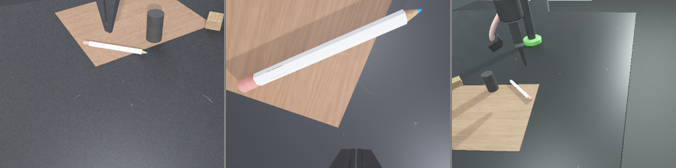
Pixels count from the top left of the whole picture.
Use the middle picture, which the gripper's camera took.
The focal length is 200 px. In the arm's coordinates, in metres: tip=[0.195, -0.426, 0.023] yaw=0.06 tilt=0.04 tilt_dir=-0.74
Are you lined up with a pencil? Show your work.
Pencil: at (327, 49)
Going straight down, the gripper lands at: (355, 98)
Offset right in the picture ≈ -0.021 m
Offset up in the picture ≈ 0.041 m
Picture right, in the arm's axes = (cos(yaw), sin(yaw)) = (cos(0.06), sin(0.06)) = (0.998, 0.060)
Picture up, in the arm's axes = (-sin(yaw), cos(yaw)) = (-0.060, 0.998)
Move = offset right × picture right + offset up × picture up = -0.021 × (0.998, 0.060) + 0.041 × (-0.060, 0.998) = (-0.023, 0.040) m
Goal = tip + move = (0.195, -0.426) + (-0.023, 0.040) = (0.172, -0.386) m
Distance to move = √((-0.023)² + 0.040²) = 0.046 m
Lined up (within 0.02 m)? 0.046 ≥ 0.02, so no
